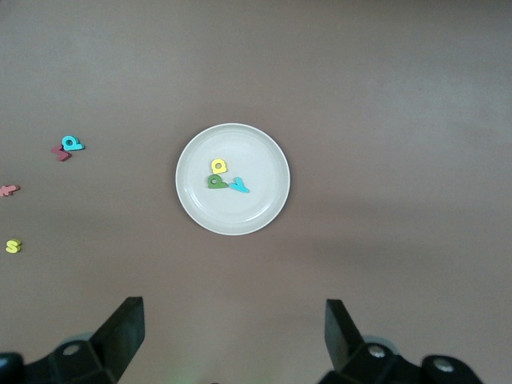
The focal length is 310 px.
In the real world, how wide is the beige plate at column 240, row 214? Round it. 20 cm.
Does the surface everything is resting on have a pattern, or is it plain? Plain, with faint smudges
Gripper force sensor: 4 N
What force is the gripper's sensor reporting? The gripper force sensor is reporting 4 N.
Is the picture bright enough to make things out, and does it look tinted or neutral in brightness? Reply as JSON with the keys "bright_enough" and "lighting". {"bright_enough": true, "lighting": "soft and fairly even, slightly darker toward the upper right"}
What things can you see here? There is a round pale plate with three small colourful letter-shaped pieces on it, a few more small colourful pieces to the left, and two black gripper parts at the bottom edge.
